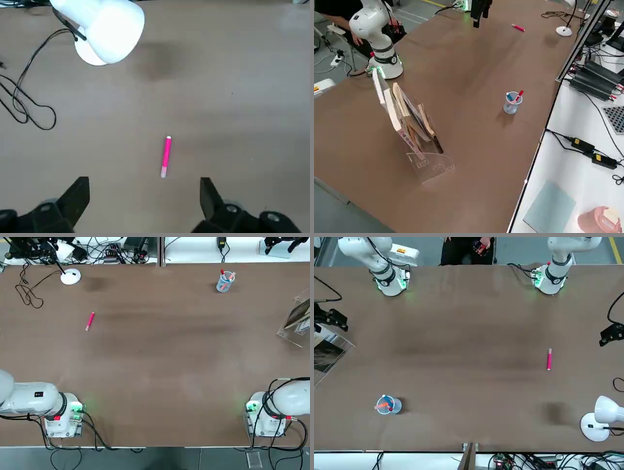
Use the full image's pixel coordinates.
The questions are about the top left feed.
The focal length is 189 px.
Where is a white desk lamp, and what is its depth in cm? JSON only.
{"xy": [104, 29], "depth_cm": 29.0}
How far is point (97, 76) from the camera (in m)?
0.582
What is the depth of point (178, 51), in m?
0.579
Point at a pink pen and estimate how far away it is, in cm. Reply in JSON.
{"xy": [165, 156], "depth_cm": 59.1}
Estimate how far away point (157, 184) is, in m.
0.607
